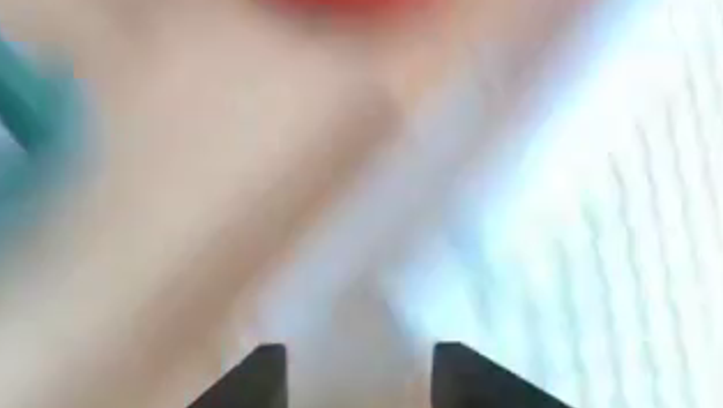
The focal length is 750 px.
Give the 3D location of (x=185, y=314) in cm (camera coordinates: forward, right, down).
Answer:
(26.9, -6.5, 4.1)

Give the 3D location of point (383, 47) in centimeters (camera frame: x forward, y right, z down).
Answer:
(34.3, 0.9, -7.0)

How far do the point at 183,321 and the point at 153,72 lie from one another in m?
0.098

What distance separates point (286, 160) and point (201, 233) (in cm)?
4.9

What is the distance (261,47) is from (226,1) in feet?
0.078

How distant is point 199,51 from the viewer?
300mm

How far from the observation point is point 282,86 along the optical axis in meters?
0.314

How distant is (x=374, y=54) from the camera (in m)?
0.340

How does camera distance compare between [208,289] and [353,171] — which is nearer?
[208,289]

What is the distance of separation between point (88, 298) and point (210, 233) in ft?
0.170

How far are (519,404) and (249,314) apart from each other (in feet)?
0.677

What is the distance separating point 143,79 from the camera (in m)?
0.286

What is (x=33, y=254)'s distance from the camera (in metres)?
0.249

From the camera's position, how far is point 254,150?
300mm

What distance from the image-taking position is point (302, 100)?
31.7 cm

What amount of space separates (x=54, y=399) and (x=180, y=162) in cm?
9.9

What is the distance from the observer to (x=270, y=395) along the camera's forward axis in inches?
3.34

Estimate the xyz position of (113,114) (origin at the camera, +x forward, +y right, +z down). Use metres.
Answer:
(0.276, -0.094, -0.034)

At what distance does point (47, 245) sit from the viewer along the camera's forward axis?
252 millimetres
